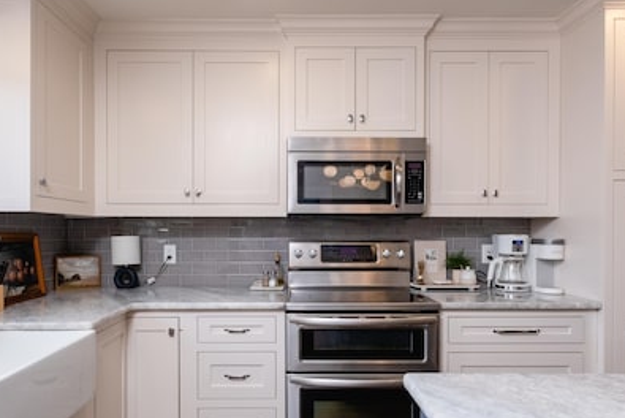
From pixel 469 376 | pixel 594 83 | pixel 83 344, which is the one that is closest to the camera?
pixel 469 376

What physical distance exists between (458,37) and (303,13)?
899 mm

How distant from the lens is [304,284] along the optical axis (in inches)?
107

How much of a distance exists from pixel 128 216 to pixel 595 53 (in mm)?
2647

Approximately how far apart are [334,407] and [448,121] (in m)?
1.70

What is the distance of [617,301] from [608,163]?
682mm

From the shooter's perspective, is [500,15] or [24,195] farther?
[500,15]

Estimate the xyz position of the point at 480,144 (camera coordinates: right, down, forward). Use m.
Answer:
(0.96, -0.36, 2.61)

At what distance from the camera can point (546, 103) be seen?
263 cm

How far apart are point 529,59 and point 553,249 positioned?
1097mm

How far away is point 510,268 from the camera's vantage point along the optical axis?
2.59m

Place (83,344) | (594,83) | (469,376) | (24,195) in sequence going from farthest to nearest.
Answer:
(594,83), (24,195), (83,344), (469,376)

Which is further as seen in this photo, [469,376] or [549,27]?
[549,27]

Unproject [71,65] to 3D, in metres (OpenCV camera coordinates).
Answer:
(-1.25, -0.74, 2.27)

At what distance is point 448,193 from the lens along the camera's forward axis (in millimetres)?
2597

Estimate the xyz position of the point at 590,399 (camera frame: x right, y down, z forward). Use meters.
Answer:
(0.61, 0.42, 0.97)

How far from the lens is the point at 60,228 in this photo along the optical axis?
2682 millimetres

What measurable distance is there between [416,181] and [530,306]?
0.86 m

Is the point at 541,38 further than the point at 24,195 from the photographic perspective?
Yes

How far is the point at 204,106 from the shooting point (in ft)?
8.33

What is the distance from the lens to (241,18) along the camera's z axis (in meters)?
2.50

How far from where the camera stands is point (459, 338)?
7.27 ft

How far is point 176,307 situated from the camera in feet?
6.99
